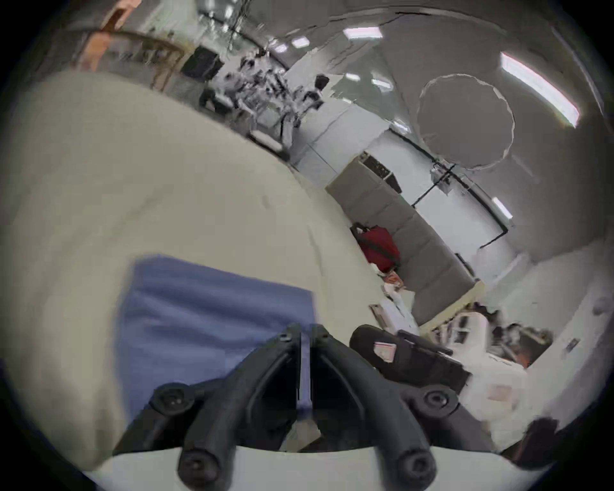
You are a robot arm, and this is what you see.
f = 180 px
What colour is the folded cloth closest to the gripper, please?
The folded cloth is blue.
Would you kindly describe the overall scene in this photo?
This is a tilted, wide-angle view of an indoor room, with a black gripper at the bottom above a pale surface that has a folded piece of cloth on it. A padded panel and assorted items are on the right, and there is cluttered equipment in the background. Bright lights shine from the ceiling.
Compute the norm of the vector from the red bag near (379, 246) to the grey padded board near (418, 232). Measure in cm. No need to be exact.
24
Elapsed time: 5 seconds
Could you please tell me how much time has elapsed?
5 seconds
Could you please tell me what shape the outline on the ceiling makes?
The outline on the ceiling is round, like a circle.
